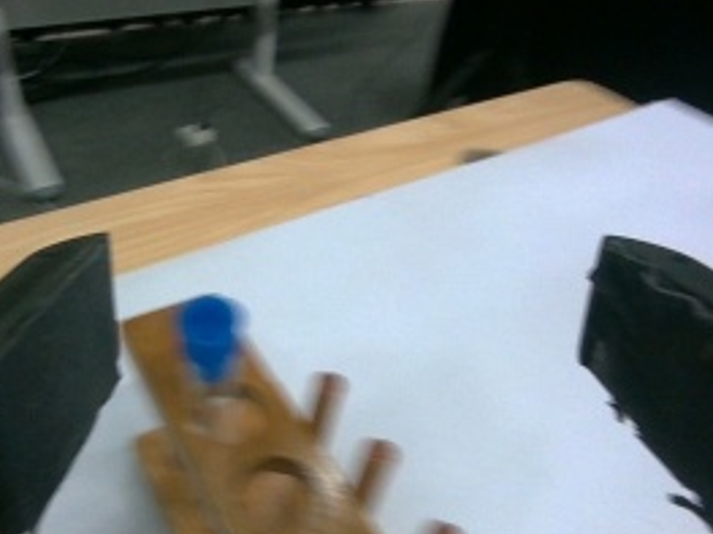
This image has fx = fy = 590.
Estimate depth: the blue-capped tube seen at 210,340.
14 cm
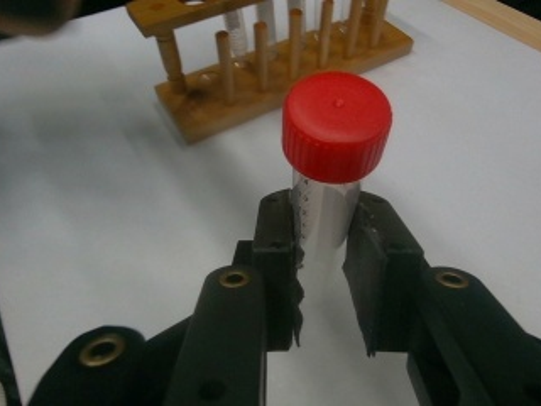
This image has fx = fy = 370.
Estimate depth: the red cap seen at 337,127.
6 cm
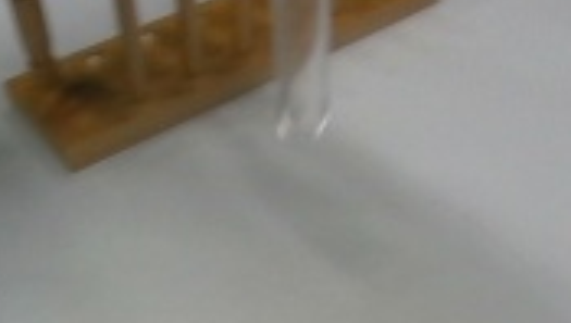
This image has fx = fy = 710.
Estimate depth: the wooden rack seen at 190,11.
33 cm
